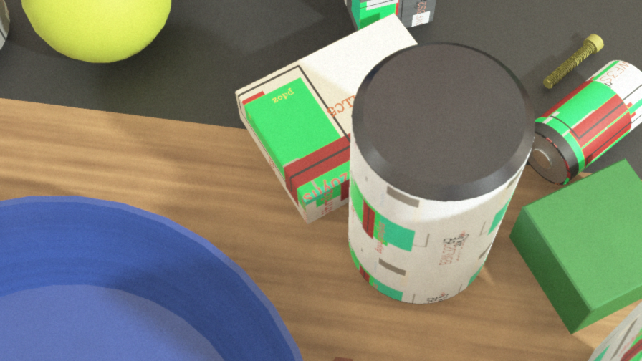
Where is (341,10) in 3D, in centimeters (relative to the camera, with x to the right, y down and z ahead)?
(1.1, -9.4, 48.6)

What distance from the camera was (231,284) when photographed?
0.38 meters

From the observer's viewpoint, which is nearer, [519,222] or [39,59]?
[519,222]

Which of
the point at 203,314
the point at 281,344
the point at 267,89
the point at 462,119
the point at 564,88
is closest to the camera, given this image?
the point at 462,119

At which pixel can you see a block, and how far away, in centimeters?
(586, 244), 38.3 centimeters

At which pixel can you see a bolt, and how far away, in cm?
(575, 59), 46.0 cm

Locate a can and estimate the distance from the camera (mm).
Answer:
(433,167), 305 mm

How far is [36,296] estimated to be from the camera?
1.349 feet

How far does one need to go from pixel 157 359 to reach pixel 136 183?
0.304ft

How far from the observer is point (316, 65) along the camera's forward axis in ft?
1.43

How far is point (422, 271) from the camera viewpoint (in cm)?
36.7

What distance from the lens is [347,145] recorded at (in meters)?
0.42

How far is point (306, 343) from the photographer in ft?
1.32

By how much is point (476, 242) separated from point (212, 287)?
11.6cm

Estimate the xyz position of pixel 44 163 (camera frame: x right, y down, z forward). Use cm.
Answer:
(-14.0, -0.9, 44.7)

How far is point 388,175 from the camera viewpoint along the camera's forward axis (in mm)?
307

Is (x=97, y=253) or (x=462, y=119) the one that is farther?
(x=97, y=253)

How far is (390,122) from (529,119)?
4.9 centimetres

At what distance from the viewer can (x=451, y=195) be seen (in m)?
0.30

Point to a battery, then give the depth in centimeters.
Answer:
(587, 122), 41.4 centimeters

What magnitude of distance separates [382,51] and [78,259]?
0.18m
